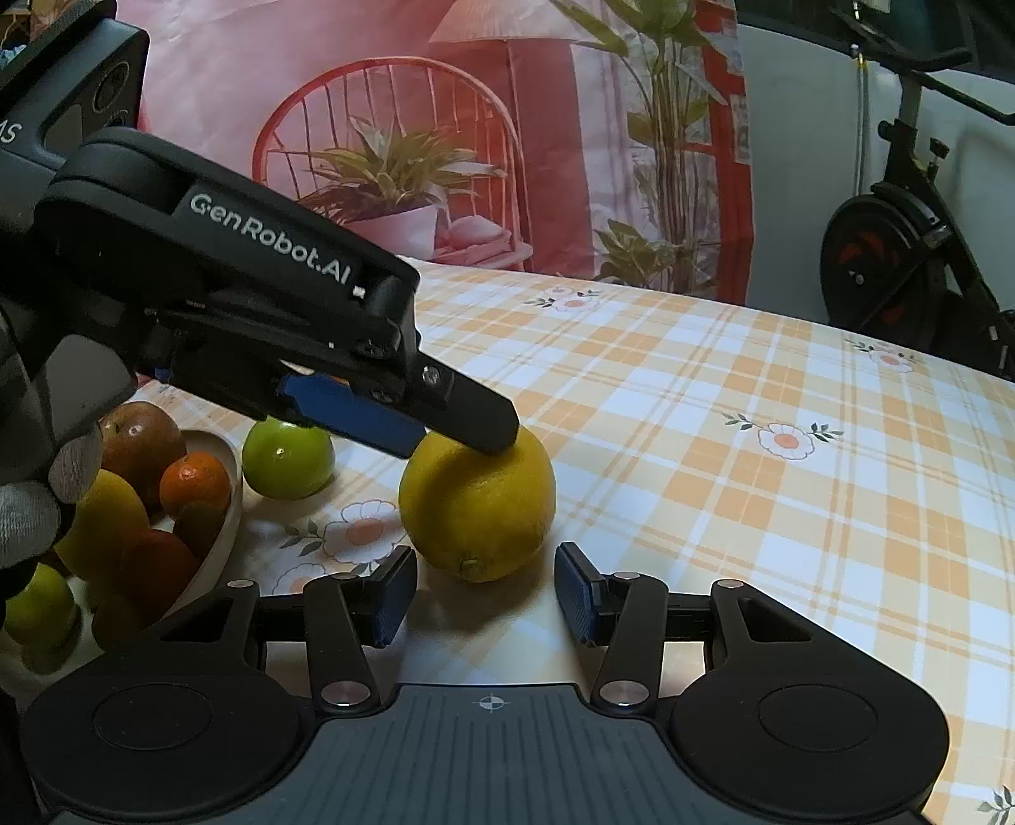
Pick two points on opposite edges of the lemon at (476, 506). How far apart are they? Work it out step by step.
True span ≈ 5.0 cm
Opposite edges: (399, 510), (555, 502)
Apparent span = sqrt((555 - 399)^2 + (510 - 502)^2) = 156 px
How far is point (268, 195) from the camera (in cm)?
7.0
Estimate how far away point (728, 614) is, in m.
0.07
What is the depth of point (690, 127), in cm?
65.3
